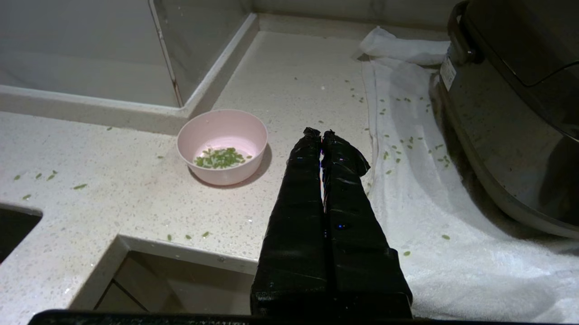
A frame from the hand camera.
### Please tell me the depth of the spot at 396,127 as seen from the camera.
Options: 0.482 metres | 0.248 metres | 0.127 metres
0.482 metres

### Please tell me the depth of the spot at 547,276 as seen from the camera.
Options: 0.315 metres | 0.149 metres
0.315 metres

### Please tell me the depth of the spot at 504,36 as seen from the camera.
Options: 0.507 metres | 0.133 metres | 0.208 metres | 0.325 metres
0.325 metres

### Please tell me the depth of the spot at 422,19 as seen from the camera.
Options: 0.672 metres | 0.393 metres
0.672 metres

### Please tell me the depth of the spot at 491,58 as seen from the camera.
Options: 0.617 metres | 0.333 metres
0.333 metres

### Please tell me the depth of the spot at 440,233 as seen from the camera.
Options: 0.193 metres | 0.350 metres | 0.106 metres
0.350 metres

